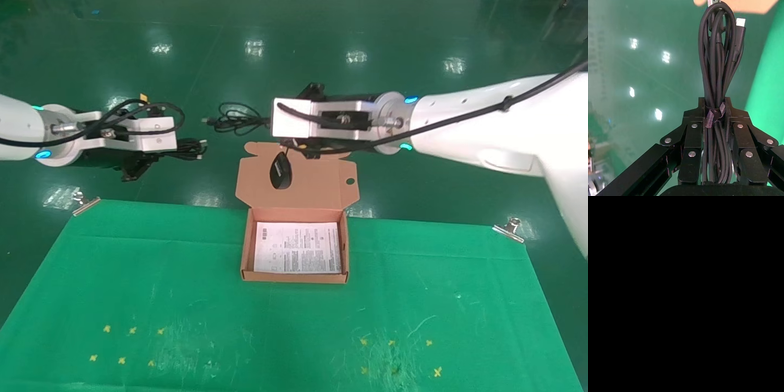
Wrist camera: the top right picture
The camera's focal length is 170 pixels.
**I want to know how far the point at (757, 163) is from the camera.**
Around 3.3 in.

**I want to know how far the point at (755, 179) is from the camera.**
Around 3.0 in.

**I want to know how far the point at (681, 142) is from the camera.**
Around 4.4 in.

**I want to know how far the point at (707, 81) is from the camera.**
Around 5.8 in.

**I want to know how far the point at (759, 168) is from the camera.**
Around 3.2 in.

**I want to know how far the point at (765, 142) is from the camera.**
Around 4.0 in.

